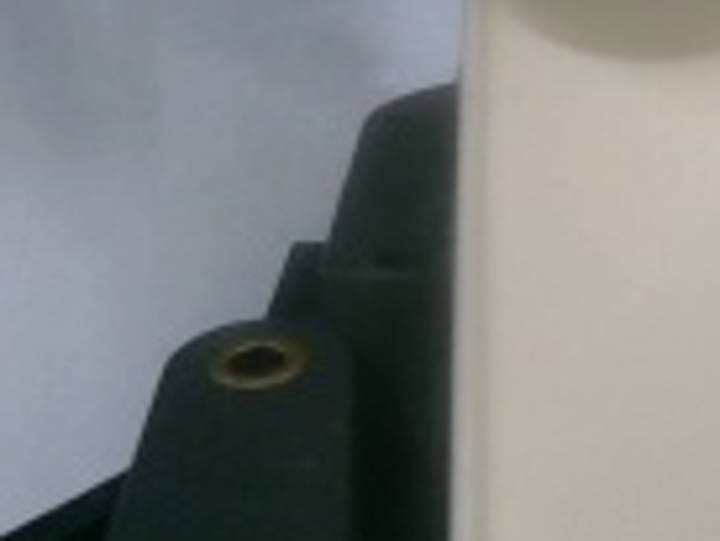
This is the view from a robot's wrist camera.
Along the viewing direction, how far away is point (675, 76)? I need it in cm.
9.0 cm
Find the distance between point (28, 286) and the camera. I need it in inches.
7.4 in
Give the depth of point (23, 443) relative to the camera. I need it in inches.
6.7 in
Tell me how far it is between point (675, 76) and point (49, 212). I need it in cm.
13.2 cm
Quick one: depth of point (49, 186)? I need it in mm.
201 mm
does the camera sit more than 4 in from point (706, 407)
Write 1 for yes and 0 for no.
0
